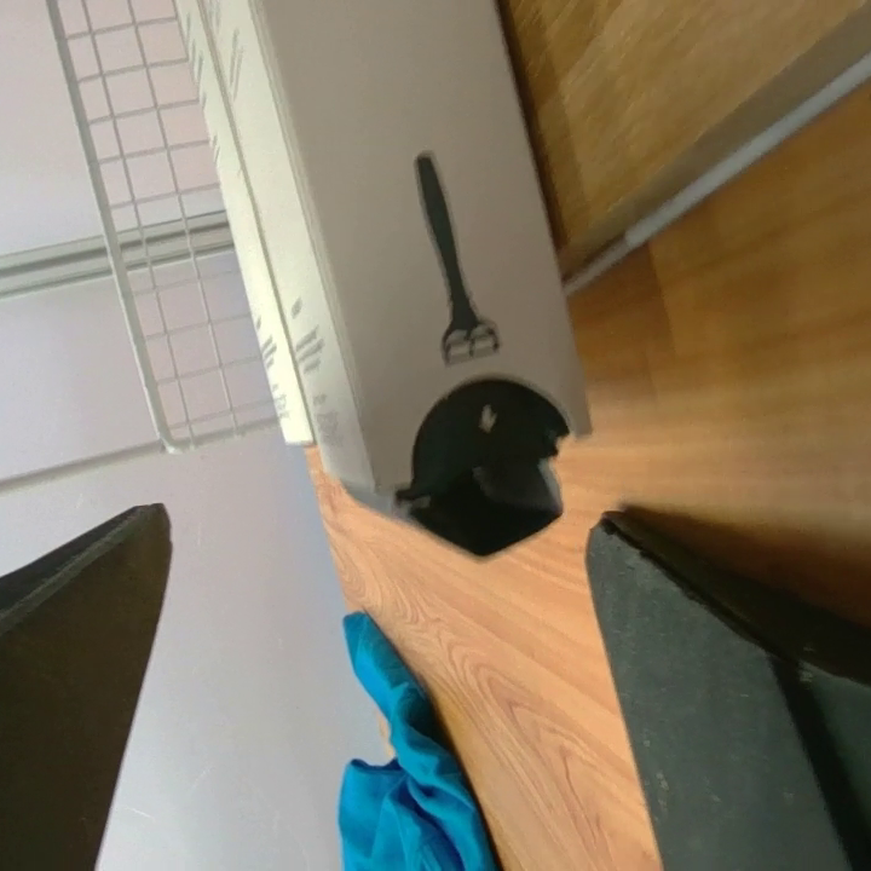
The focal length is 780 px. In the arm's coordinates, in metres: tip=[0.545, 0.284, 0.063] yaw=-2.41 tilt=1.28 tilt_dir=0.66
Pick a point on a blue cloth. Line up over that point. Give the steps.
Blue cloth: pixel (411, 820)
Going straight down, the gripper lands at: (576, 472)
Offset right in the picture ≈ -0.036 m
Offset up in the picture ≈ -0.313 m
Picture right, in the arm's axes = (cos(yaw), sin(yaw)) = (cos(-2.41), sin(-2.41)) = (-0.744, -0.668)
Picture up, in the arm's axes = (-sin(yaw), cos(yaw)) = (0.668, -0.744)
Move = offset right · picture right + offset up · picture up = -0.036 · (-0.744, -0.668) + (-0.313) · (0.668, -0.744) = (-0.182, 0.257) m
New position = tip + move = (0.545, 0.284) + (-0.182, 0.257) = (0.363, 0.541) m
Length of the move = √((-0.182)² + 0.257²) = 0.315 m
Lined up already (within 0.02 m)? 0.315 ≥ 0.02, so no
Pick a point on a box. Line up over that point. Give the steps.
Box: pixel (358, 88)
Going straight down, the gripper lands at: (576, 472)
Offset right in the picture ≈ -0.011 m
Offset up in the picture ≈ 0.077 m
Picture right, in the arm's axes = (cos(yaw), sin(yaw)) = (cos(-2.41), sin(-2.41)) = (-0.744, -0.668)
Picture up, in the arm's axes = (-sin(yaw), cos(yaw)) = (0.668, -0.744)
Move = offset right · picture right + offset up · picture up = -0.011 · (-0.744, -0.668) + 0.077 · (0.668, -0.744) = (0.060, -0.050) m
New position = tip + move = (0.545, 0.284) + (0.060, -0.050) = (0.605, 0.234) m
Length of the move = √(0.060² + (-0.050)²) = 0.078 m
Lined up already (within 0.02 m)? 0.078 ≥ 0.02, so no
